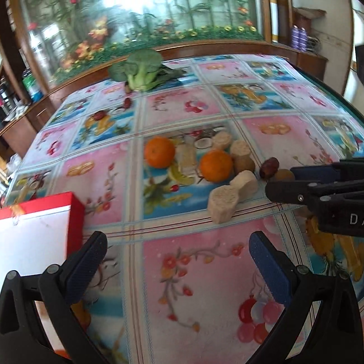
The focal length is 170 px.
Query: More than 30 cm between the camera and pixel (201, 211)? Yes or no?
Result: no
Query: Which object lies further away from the lens, pixel (292, 76) or pixel (212, 165)?
Result: pixel (292, 76)
Query: Depth-wise, pixel (203, 310) or pixel (157, 228): which comes first?
Result: pixel (203, 310)
Query: Need depth of pixel (44, 157) from the camera.
Result: 26.4 cm
Query: Estimate depth: pixel (239, 256).
Result: 12.8 cm
